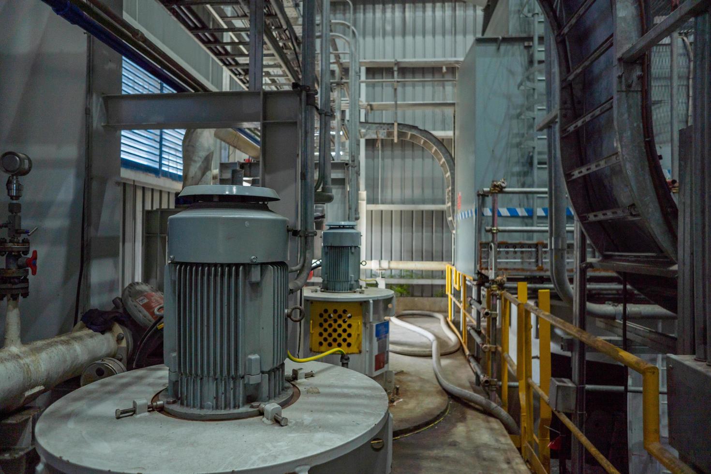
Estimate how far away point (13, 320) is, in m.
2.410
